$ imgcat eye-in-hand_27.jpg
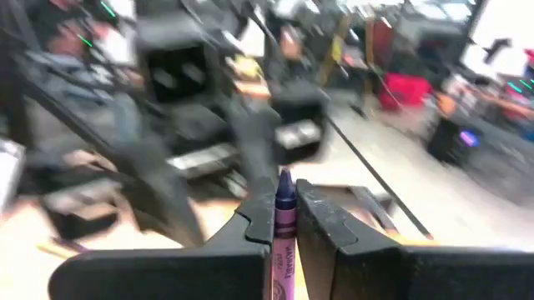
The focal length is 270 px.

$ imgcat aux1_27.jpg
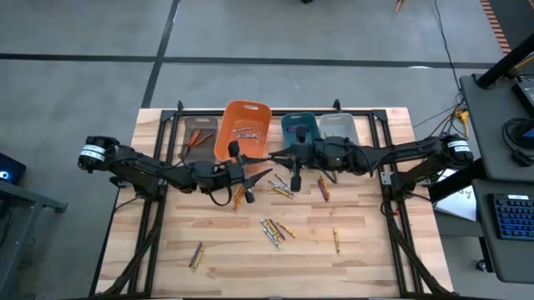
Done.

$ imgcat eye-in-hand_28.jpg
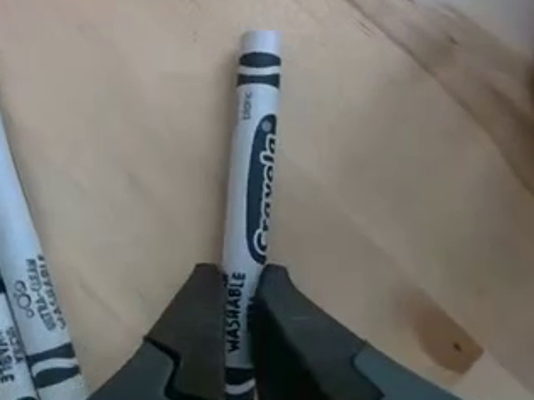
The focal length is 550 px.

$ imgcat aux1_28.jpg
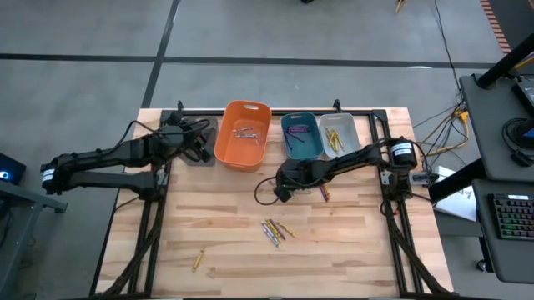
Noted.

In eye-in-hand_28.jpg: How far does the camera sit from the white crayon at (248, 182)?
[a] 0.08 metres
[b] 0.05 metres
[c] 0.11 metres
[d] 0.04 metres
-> c
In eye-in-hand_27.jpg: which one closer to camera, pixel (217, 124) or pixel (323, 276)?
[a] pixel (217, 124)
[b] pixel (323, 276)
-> b
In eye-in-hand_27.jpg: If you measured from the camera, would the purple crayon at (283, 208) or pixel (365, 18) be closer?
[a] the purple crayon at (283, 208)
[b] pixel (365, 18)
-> a
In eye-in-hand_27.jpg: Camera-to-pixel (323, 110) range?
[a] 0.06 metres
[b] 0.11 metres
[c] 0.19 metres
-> c
